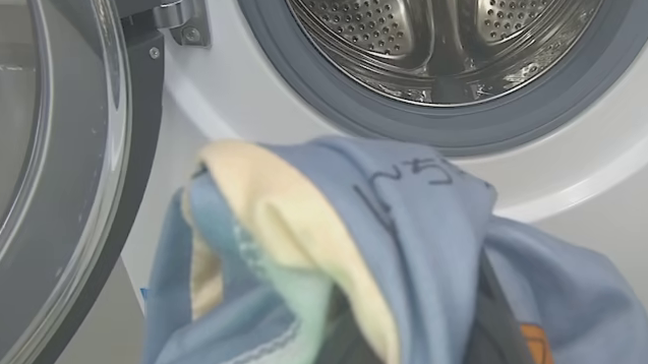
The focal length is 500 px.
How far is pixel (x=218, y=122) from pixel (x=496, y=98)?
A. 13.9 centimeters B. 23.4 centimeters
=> B
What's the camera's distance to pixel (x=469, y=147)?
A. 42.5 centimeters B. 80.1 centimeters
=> A
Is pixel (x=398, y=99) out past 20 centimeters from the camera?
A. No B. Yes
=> B
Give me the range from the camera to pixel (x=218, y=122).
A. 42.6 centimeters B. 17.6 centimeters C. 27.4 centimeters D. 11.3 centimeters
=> A
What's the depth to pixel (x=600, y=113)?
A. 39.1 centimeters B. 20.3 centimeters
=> A
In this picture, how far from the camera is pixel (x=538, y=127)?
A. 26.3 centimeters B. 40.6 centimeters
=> B
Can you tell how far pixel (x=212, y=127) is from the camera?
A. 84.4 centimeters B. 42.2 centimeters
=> B
